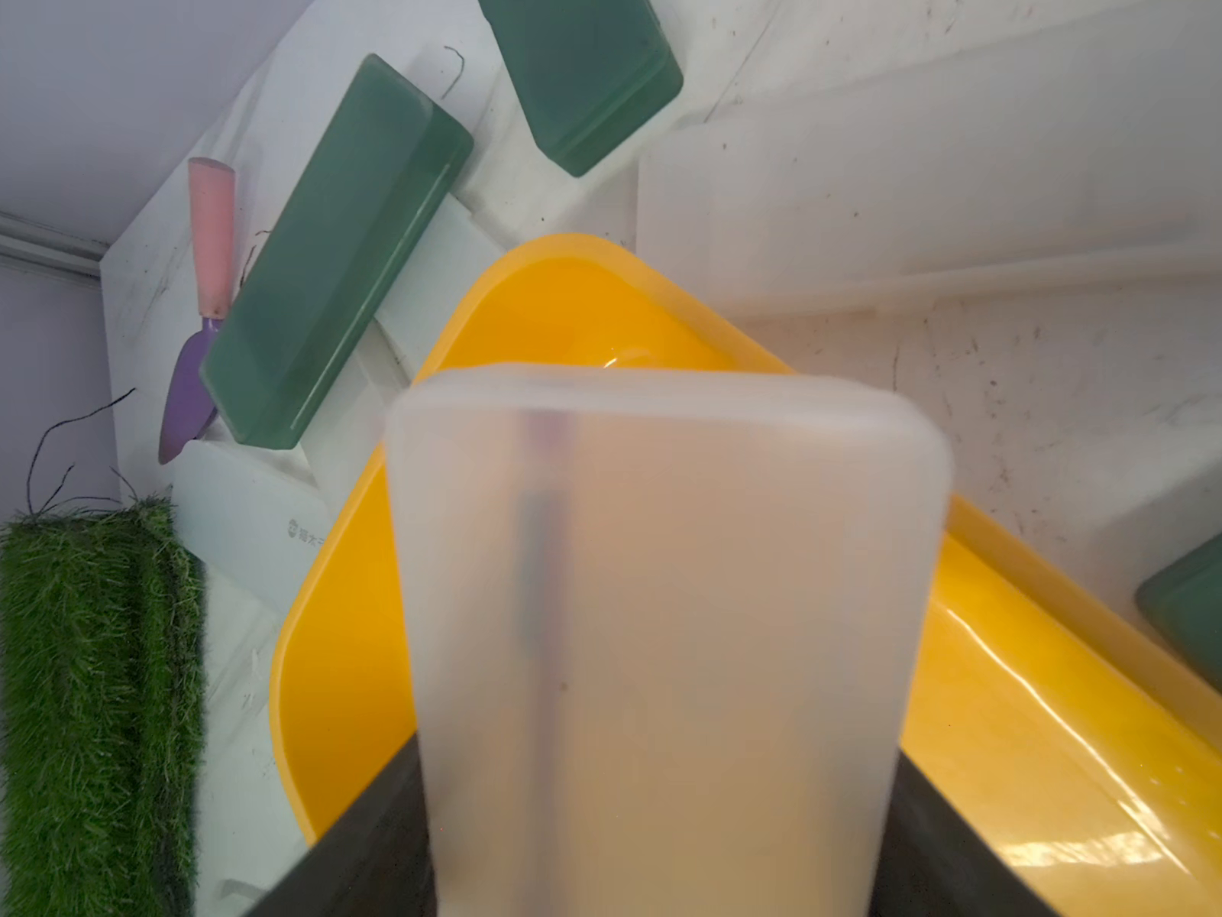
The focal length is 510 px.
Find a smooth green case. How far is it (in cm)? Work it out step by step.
Pixel: (390, 154)
Edges: (234, 434), (423, 94)
Size in the image = √((423 − 234)² + (434 − 94)²) = 389 px
Real size ≈ 19.3 cm
Distance = focal length × real size ÷ size in the image = 510 × 19.3 ÷ 389 = 25.3 cm
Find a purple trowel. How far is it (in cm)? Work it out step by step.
Pixel: (212, 176)
Edges: (188, 440), (217, 161)
Size in the image = √((217 − 188)² + (440 − 161)²) = 281 px
Real size ≈ 19.2 cm
Distance = focal length × real size ÷ size in the image = 510 × 19.2 ÷ 281 = 34.8 cm
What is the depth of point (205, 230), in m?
0.365
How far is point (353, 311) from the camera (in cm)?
27.1
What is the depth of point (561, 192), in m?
0.258
